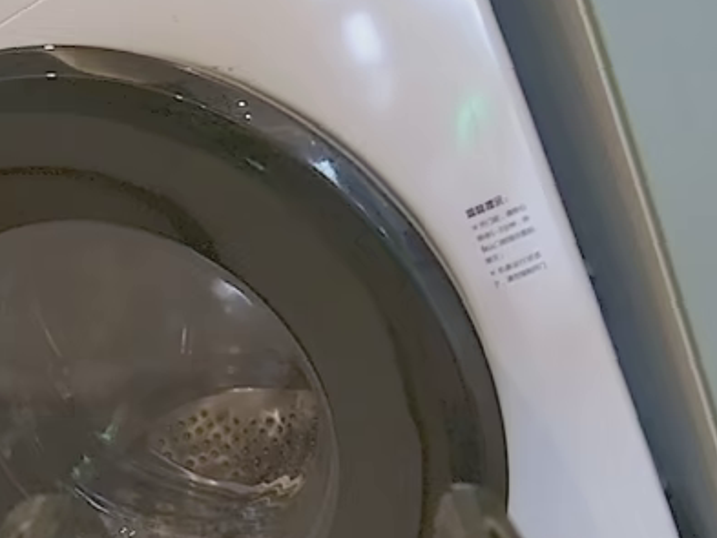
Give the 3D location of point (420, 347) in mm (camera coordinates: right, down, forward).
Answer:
(31, 42, 465)

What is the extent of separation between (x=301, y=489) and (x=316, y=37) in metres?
0.26

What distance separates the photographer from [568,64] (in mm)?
469

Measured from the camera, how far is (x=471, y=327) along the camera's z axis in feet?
1.51

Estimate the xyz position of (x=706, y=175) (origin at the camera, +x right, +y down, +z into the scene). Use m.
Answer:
(0.174, -0.044, 0.479)

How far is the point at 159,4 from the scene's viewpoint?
1.531 ft

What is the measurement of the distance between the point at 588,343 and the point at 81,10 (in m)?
0.32

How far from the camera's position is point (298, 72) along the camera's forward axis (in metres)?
0.47

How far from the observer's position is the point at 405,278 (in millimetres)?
450

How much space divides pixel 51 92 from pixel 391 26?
17.2 cm

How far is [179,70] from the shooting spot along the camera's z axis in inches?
17.31

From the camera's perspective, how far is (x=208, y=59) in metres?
0.47

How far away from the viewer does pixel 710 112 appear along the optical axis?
47.1cm

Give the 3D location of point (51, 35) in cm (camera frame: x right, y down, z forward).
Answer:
(-16.3, -12.4, 47.4)

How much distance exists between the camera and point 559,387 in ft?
1.67
